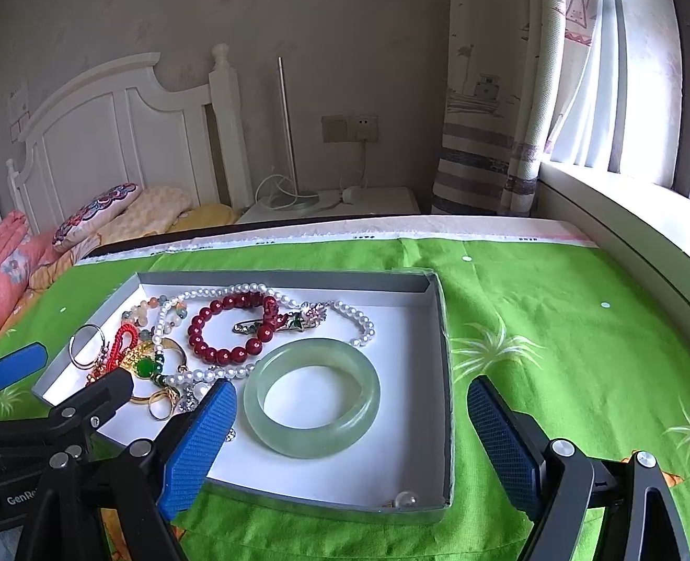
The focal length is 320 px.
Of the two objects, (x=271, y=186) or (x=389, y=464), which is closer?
(x=389, y=464)

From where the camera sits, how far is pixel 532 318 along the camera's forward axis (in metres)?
0.23

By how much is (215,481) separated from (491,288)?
25.1cm

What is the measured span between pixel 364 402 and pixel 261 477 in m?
0.07

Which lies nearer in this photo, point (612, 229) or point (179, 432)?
point (179, 432)

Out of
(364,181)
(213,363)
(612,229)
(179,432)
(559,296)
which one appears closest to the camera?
(179,432)

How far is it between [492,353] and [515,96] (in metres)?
0.61

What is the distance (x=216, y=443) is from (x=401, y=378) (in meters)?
0.13

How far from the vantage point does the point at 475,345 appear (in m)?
0.20

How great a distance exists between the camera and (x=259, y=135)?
959mm

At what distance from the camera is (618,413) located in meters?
0.14

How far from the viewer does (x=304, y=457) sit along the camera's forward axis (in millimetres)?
145

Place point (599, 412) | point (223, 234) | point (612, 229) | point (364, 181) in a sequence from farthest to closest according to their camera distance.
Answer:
point (364, 181)
point (223, 234)
point (612, 229)
point (599, 412)

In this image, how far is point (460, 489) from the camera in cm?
12.4

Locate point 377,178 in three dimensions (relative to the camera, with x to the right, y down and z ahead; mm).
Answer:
(106, -336, 1019)

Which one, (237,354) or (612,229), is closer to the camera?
(237,354)

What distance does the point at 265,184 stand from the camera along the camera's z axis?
1.03 metres

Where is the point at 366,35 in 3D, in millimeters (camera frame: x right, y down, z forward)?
(58, -750, 771)

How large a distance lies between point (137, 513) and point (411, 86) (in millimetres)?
1065

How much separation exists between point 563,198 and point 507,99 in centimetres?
29.1

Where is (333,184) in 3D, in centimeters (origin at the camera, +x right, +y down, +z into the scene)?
(-4.0, -31.9, 103.5)

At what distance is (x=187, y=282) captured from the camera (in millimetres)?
276

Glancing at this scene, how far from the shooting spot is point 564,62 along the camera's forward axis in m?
0.31
